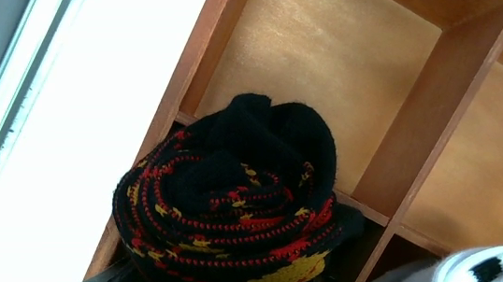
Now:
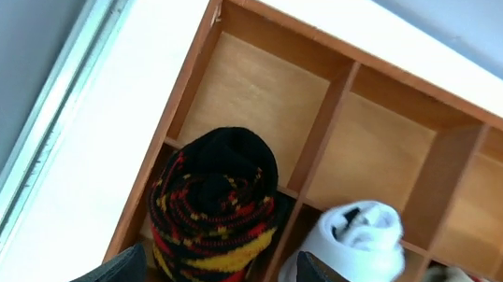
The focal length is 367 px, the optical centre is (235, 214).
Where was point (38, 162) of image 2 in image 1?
[11, 130]
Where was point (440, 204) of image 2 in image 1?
out of view
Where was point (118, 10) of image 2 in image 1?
out of view
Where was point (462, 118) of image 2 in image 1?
out of view
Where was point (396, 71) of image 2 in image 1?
out of view
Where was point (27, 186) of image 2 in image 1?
out of view
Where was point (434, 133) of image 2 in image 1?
out of view
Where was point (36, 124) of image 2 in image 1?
[6, 76]
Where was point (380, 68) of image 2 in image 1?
out of view
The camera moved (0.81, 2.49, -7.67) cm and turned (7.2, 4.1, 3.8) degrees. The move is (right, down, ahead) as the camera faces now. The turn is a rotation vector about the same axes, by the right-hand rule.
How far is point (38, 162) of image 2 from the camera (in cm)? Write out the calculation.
Same point in image 1: (11, 130)
Lens distortion: small
Without the rotation = (11, 130) rotated by (-7.2, -4.1, -3.8) degrees = (-26, 191)
Parallax in x = -26 - 38 = -64 px
Pixels from centre = -26 - 235 = -261 px
Depth = (focal length × move right - pixels from centre × move ahead) / parallax = (367 × 0.81 - (-261) × (-7.67)) / (-64) = (297.27 - 2001.87) / (-64) = -1704.6 / (-64) = 26.6 cm
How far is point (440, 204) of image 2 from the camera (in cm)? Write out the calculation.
Same point in image 1: out of view, so can't triangulate
Estimated depth ≈ 21.5 cm
